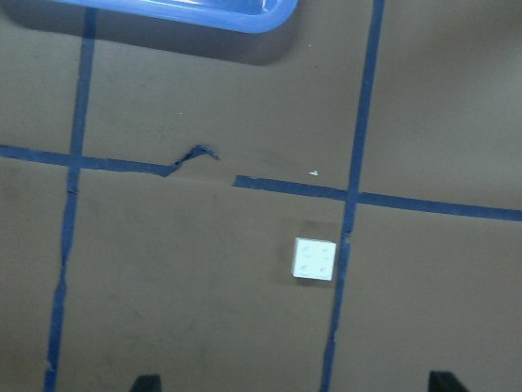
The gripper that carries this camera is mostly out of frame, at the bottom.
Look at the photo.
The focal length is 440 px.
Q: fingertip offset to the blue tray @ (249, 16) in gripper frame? The move is 0.8 inches left, 8.0 inches up and 7.8 inches forward.
